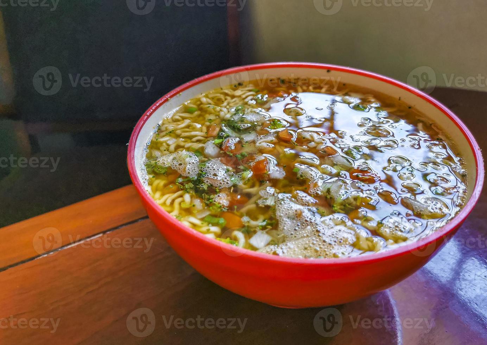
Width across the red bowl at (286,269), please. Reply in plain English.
That'd be about 6.4 in.

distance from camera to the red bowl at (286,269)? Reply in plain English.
Approximately 10.0 in.

